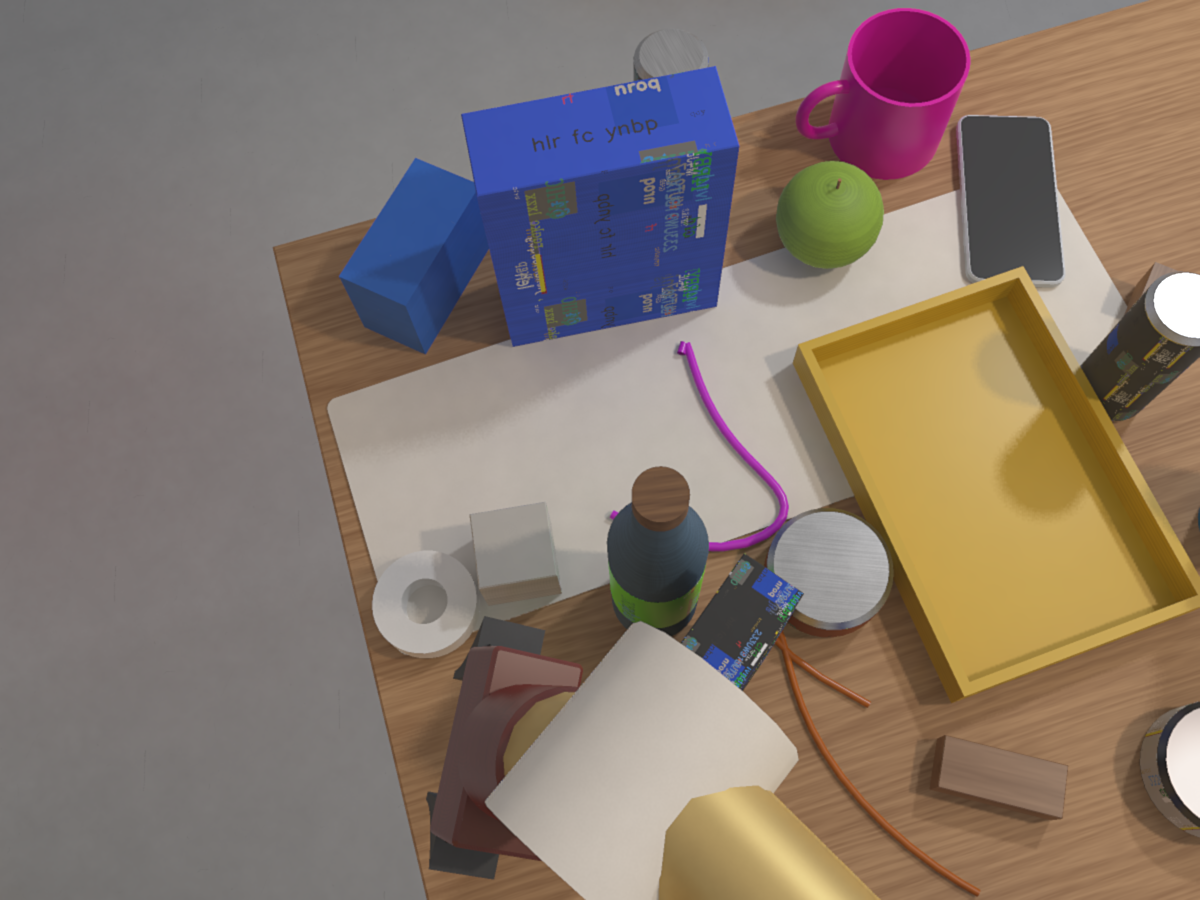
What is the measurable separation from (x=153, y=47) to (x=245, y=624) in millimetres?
1102

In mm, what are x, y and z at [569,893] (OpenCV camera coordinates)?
(-20, 286, 724)

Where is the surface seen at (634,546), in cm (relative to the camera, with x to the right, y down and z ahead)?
(1.9, 5.3, 62.3)

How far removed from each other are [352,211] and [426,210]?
3.813 feet

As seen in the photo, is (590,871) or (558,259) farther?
(558,259)

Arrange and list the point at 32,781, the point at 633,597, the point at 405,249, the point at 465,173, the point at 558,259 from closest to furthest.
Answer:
the point at 633,597 < the point at 558,259 < the point at 405,249 < the point at 32,781 < the point at 465,173

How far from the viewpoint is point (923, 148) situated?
0.872 m

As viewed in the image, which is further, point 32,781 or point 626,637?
point 32,781

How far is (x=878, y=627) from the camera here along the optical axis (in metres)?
0.778

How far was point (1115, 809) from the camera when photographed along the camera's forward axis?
28.78 inches

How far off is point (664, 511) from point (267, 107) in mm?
1683

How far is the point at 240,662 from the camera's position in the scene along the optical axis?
1649mm

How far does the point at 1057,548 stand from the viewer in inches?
31.00

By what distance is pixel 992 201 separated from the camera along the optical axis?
2.890 feet

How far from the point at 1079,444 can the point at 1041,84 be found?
321 millimetres

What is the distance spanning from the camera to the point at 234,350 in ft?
5.998

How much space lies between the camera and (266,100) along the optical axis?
200.0 cm
